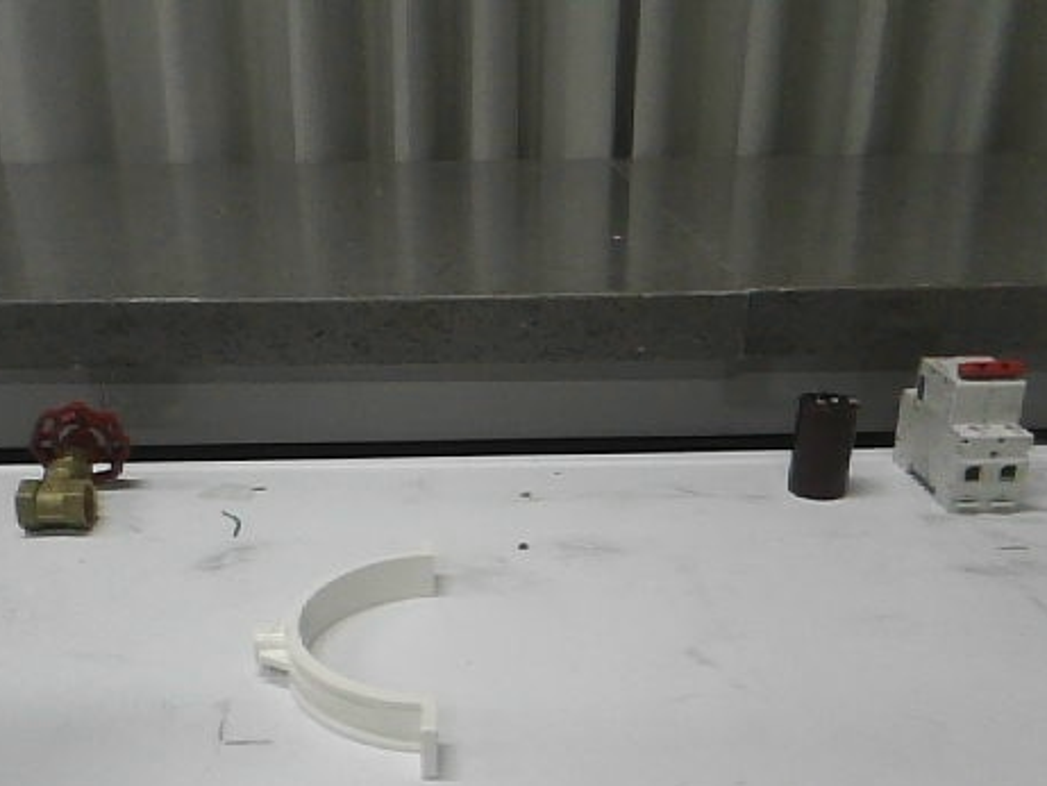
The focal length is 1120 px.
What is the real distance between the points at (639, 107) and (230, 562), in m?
0.88
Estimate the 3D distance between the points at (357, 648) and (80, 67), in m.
1.00
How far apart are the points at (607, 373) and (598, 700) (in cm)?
27.6
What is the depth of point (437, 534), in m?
0.57
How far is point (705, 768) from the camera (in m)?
0.39
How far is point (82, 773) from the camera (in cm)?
38.9
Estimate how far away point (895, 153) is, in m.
1.28
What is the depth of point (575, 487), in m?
0.62
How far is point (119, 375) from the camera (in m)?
0.64
